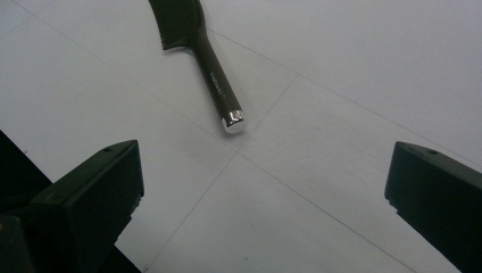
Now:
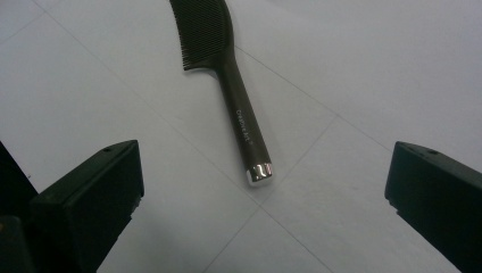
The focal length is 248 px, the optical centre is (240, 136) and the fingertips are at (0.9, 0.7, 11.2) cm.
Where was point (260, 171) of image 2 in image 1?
[232, 116]
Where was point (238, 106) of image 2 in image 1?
[211, 70]
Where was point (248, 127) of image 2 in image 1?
[221, 85]
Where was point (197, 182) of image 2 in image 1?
[180, 138]
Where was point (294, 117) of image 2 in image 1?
[261, 79]
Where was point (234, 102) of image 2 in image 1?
[208, 68]
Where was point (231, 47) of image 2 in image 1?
[203, 27]
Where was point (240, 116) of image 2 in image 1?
[213, 77]
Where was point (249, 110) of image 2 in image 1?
[221, 74]
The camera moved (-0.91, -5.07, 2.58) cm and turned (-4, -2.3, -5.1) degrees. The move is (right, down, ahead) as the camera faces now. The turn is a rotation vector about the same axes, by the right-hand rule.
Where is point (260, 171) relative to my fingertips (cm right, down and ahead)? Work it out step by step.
Match in image 1: (232, 116)
Lens distortion: small
With the camera's turn undone = (232, 116) rotated by (4, 2.3, 5.1) degrees = (245, 98)
Disparity in y = 98 − 171 = -73 px
Pixels from centre = 98 − 136 = -38 px
Depth = (focal length × move down − pixels from centre × move ahead) / disparity = (248 × (-5.07) − (-38) × 2.58) / (-73) = (-1257.36 − (-98.04)) / (-73) = -1159.32 / (-73) = 15.9 cm
Right of the camera = (x − centre x) × depth / focal length = (260 − 240) × 15.9 / 248 = 1.3 cm
Down from the camera = (y − centre y) × depth / focal length = (171 − 136) × 15.9 / 248 = 2.2 cm
From the fingertips = (right, down, depth) − fingertips = (1.3, 2.2, 15.9) − (0.9, 0.7, 11.2) = (0.4, 1.5, 4.7) cm
Between the fingers? no
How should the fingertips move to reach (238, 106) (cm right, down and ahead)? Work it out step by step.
Match in image 1: (211, 70)
Lens distortion: small
With the camera's turn undone = (211, 70) rotated by (4, 2.3, 5.1) degrees = (227, 49)
Disparity in y = 49 − 106 = -57 px
Pixels from centre = 49 − 136 = -87 px
Depth = (focal length × move down − pixels from centre × move ahead) / disparity = (248 × (-5.07) − (-87) × 2.58) / (-57) = (-1257.36 − (-224.46)) / (-57) = -1032.9 / (-57) = 18.1 cm
Right of the camera = (x − centre x) × depth / focal length = (238 − 240) × 18.1 / 248 = -0.1 cm
Down from the camera = (y − centre y) × depth / focal length = (106 − 136) × 18.1 / 248 = -2.2 cm
From the fingertips = (right, down, depth) − fingertips = (-0.1, -2.2, 18.1) − (0.9, 0.7, 11.2) = (-1.0, -2.9, 6.9) cm
Between the fingers? no
